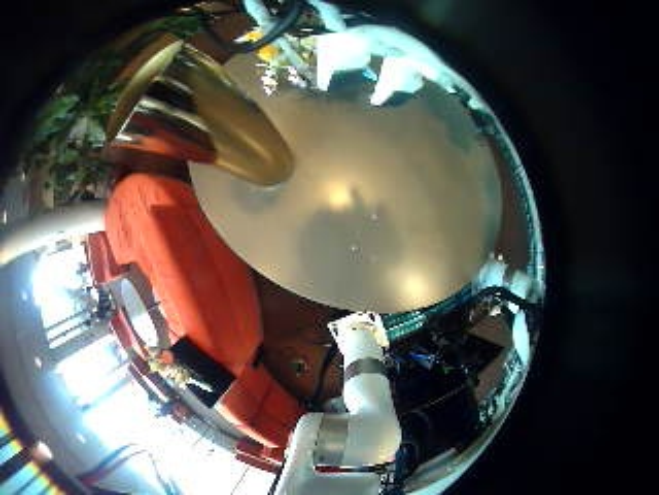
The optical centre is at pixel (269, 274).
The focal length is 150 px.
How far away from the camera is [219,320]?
2.537 ft

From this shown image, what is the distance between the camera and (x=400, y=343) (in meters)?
0.329

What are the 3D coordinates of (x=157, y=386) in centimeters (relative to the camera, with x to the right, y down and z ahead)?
(-259.8, 264.0, 256.5)

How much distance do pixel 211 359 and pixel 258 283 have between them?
2.120 ft

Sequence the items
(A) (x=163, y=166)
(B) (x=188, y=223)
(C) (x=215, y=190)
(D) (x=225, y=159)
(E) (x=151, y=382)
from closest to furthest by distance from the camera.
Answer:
1. (D) (x=225, y=159)
2. (C) (x=215, y=190)
3. (B) (x=188, y=223)
4. (A) (x=163, y=166)
5. (E) (x=151, y=382)

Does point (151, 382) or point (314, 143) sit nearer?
point (314, 143)

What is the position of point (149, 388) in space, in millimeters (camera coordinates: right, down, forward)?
(-3113, 2998, 2731)

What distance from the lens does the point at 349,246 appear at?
0.267 metres

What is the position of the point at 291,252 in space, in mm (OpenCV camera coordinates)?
(47, -44, 313)

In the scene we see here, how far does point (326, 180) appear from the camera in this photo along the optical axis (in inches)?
9.78

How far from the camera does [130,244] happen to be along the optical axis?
1207 mm

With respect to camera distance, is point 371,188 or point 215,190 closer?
point 371,188

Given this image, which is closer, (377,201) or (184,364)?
(377,201)

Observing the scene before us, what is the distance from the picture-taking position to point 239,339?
89.4 cm

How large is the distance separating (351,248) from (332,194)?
0.106 metres

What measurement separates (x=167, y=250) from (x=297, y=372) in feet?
4.846

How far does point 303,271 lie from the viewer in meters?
0.314

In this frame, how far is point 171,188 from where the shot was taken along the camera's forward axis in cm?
91.3

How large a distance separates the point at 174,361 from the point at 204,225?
806 mm

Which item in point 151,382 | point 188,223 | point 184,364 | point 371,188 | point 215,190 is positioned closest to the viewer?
point 371,188

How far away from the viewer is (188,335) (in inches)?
29.97

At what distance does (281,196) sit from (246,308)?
32.07 inches

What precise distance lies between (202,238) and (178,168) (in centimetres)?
111.1
